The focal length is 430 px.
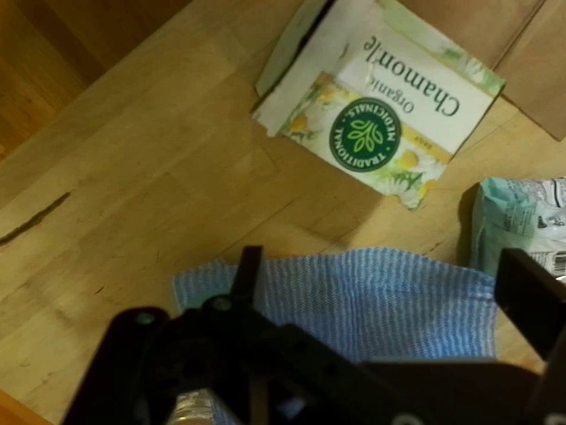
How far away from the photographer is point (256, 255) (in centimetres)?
14.7

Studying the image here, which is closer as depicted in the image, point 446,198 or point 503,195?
point 503,195

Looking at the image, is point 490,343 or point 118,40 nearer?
point 490,343

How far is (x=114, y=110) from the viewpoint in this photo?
27.7 centimetres

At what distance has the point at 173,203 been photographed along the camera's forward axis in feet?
0.991

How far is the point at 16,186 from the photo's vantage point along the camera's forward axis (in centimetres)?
29.0

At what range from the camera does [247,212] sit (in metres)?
0.309

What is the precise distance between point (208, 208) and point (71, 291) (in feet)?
0.395

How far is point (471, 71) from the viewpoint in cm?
17.7

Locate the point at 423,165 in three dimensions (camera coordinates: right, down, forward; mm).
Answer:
(62, -21, 189)

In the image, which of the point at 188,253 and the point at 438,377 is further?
the point at 188,253

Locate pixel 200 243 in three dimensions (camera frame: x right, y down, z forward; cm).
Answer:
(-5.9, 2.2, 31.5)

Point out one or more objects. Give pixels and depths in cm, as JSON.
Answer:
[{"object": "desk", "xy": [122, 225], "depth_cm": 30.5}]

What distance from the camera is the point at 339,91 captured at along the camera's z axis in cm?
17.7

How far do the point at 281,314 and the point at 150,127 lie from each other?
0.162 m

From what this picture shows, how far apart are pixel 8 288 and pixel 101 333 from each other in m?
0.071

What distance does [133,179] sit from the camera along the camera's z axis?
0.294m

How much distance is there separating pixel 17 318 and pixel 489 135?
36.8 centimetres
